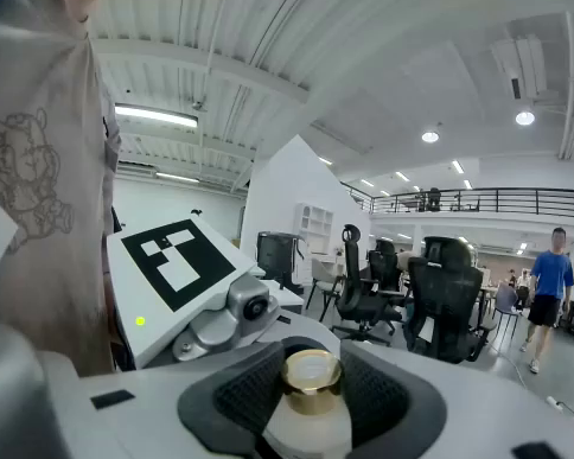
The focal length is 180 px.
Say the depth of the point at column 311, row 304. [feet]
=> 8.2
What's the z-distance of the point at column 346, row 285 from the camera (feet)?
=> 4.8
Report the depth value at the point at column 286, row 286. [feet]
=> 9.0
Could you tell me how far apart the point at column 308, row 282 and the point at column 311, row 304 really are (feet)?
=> 1.7
